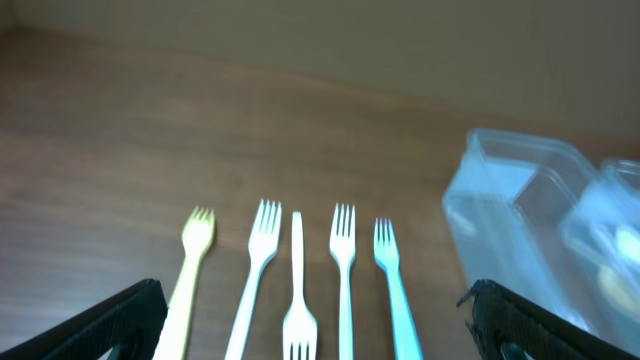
Question: Suppose a sheet of paper hides the photo's left half. Would most of the pale utensil handle at (174, 335) be hidden?
[A] no
[B] yes
Answer: B

Question: After turning the image a quarter turn counterclockwise, would the white fork at (343, 228) sit below or above the pale utensil handle at (174, 335)?
[A] above
[B] below
Answer: A

